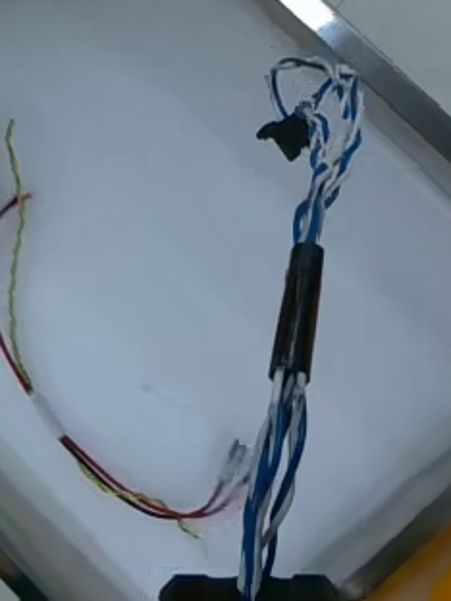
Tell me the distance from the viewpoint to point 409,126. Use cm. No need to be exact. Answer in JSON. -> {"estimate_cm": 28}
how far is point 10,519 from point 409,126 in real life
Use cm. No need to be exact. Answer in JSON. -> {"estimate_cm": 23}
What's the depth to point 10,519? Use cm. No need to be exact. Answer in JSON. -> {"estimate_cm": 34}
